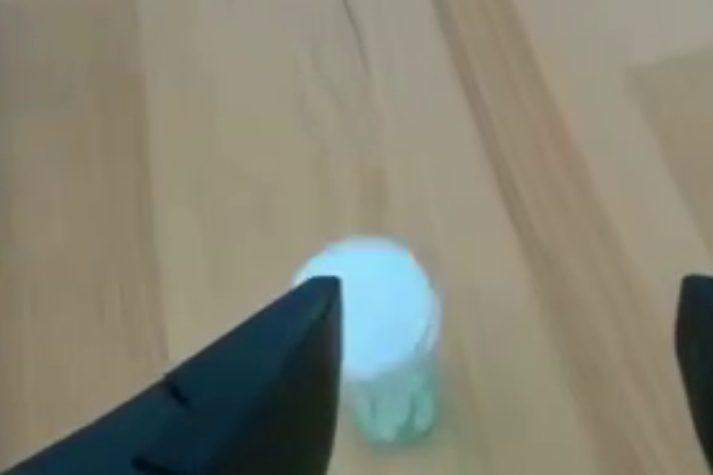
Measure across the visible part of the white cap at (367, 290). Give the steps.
Physical size ~ 2.6 cm
Edge pixels: (341, 240), (404, 363)
Size in the image = sqrt((404 - 341)**2 + (363 - 240)**2) = 138 px
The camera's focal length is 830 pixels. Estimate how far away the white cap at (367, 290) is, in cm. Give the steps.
Distance = focal length * physical size / size in the image = 830 * 2.6 / 138 = 15.6 cm
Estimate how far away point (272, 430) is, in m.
0.073
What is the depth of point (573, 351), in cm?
20.5
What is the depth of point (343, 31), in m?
0.263
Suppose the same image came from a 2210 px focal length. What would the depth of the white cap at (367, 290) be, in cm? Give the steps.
Distance = focal length * physical size / size in the image = 2210 * 2.6 / 138 = 41.6 cm
